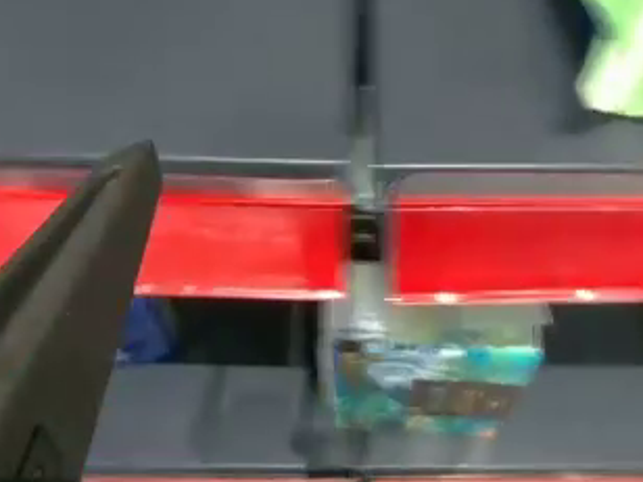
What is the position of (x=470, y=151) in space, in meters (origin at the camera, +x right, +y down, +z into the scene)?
(0.051, -0.031, 0.229)

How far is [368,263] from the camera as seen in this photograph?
0.238 m

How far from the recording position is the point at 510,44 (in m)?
0.253

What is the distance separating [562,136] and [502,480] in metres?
0.357

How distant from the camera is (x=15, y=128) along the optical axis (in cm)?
23.9

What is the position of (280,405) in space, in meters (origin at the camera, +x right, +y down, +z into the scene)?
(-0.030, 0.126, 0.540)

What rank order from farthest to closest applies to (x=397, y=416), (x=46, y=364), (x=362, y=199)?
1. (x=397, y=416)
2. (x=362, y=199)
3. (x=46, y=364)

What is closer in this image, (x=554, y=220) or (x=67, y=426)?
(x=67, y=426)

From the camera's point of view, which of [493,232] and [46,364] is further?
[493,232]

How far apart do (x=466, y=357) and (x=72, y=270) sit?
33.2cm

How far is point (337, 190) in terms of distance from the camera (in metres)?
0.224

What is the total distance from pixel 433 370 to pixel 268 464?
0.172 metres

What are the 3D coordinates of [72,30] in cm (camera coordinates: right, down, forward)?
(-9.5, -8.1, 26.2)

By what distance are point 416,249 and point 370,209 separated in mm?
23

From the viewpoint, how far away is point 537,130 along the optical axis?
0.765 feet

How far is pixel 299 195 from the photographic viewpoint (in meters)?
0.225

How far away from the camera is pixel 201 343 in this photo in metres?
0.569

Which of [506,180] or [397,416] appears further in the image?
[397,416]

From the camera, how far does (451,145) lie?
230mm

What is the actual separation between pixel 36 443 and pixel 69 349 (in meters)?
0.013

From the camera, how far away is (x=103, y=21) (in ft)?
0.864

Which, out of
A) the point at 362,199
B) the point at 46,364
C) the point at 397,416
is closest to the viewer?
the point at 46,364

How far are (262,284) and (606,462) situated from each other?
38.1 centimetres
